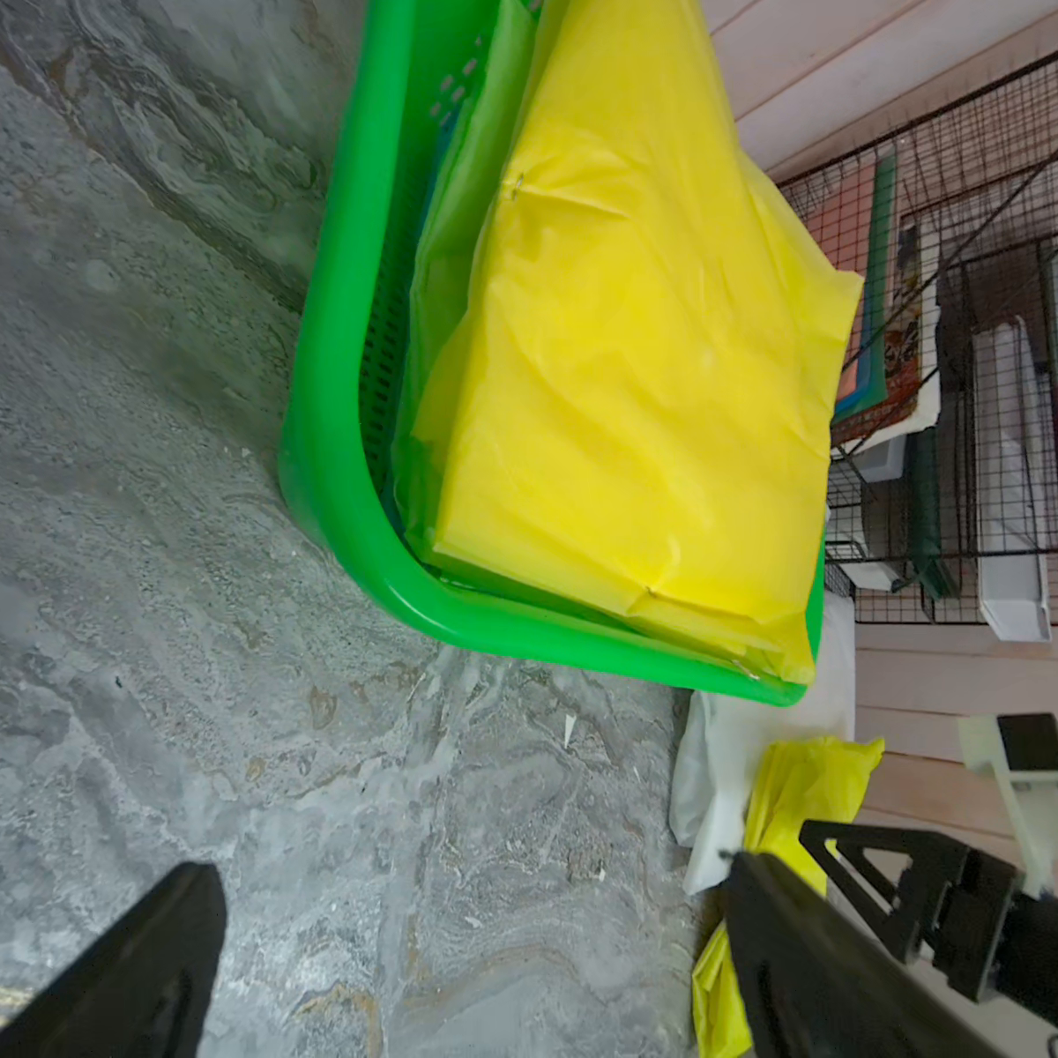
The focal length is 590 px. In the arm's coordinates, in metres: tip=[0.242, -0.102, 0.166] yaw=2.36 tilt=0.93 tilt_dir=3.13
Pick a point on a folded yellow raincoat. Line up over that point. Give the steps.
Folded yellow raincoat: at (634, 384)
Where the gripper would land: (172, 732)
Offset right in the image ≈ 0.139 m
Offset up in the image ≈ 0.124 m
Image right, in the arm's axes = (cos(yaw), sin(yaw)) = (cos(2.36), sin(2.36)) = (-0.710, 0.704)
Image up, in the arm's axes = (-sin(yaw), cos(yaw)) = (-0.704, -0.710)
Move = offset right · image right + offset up · image up = 0.139 · (-0.710, 0.704) + 0.124 · (-0.704, -0.710) = (-0.186, 0.010) m
New position = tip + move = (0.242, -0.102) + (-0.186, 0.010) = (0.056, -0.092) m
Distance to move = √((-0.186)² + 0.010²) = 0.186 m
Lined up before the move (within 0.02 m)? 0.186 ≥ 0.02, so no
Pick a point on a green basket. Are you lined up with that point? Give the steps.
Green basket: at (340, 512)
Where the gripper would land: (172, 732)
Offset right in the image ≈ 0.007 m
Offset up in the image ≈ 0.062 m
Image right, in the arm's axes = (cos(yaw), sin(yaw)) = (cos(2.36), sin(2.36)) = (-0.710, 0.704)
Image up, in the arm's axes = (-sin(yaw), cos(yaw)) = (-0.704, -0.710)
Move = offset right · image right + offset up · image up = 0.007 · (-0.710, 0.704) + 0.062 · (-0.704, -0.710) = (-0.049, -0.039) m
New position = tip + move = (0.242, -0.102) + (-0.049, -0.039) = (0.193, -0.141) m
Distance to move = √((-0.049)² + (-0.039)²) = 0.063 m
Lined up (within 0.02 m)? 0.063 ≥ 0.02, so no
